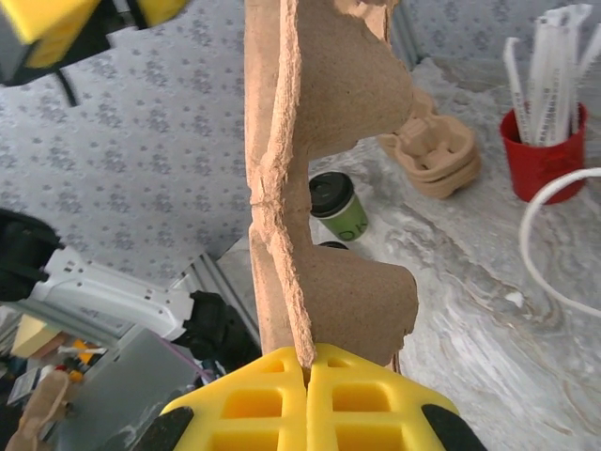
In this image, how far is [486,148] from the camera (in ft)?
2.077

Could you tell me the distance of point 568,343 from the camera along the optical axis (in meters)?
0.410

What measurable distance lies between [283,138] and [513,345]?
467mm

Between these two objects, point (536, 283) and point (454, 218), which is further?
point (454, 218)

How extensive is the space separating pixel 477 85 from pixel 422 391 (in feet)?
2.690

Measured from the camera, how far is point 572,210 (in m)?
0.494

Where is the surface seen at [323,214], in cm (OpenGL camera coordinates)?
(3.5, 1.8, -58.8)

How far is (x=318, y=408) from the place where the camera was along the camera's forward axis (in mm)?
63

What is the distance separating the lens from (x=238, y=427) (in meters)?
0.058

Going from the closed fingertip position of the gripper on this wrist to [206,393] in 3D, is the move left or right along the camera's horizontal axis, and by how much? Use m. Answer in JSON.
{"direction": "left", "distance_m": 0.019}

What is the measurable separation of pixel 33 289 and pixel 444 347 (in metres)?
0.516

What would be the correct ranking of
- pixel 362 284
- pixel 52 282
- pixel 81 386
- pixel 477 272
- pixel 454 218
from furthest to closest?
pixel 81 386 > pixel 454 218 > pixel 477 272 > pixel 52 282 > pixel 362 284

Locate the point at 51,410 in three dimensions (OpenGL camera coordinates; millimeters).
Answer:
(-522, -383, -755)

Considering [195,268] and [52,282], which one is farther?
[195,268]

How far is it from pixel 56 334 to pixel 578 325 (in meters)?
1.080

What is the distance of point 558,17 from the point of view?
0.428m

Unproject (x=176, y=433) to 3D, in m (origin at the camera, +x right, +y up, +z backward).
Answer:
(-0.020, -0.032, -0.056)

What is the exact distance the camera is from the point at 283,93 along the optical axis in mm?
81

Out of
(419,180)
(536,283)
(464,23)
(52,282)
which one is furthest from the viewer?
(464,23)

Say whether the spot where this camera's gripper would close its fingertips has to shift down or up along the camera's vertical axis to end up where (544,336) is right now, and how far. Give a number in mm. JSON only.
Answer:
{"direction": "down", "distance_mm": 95}

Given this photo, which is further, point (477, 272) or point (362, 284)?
point (477, 272)

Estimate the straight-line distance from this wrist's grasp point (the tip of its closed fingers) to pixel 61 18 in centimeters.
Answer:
16.4

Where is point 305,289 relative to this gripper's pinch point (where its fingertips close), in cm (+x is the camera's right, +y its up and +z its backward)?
(0.0, 1.9, -0.1)

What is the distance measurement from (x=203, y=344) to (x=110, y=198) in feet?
1.244

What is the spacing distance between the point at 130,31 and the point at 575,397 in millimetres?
821

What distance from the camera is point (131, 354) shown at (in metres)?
0.801

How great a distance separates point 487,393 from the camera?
421mm
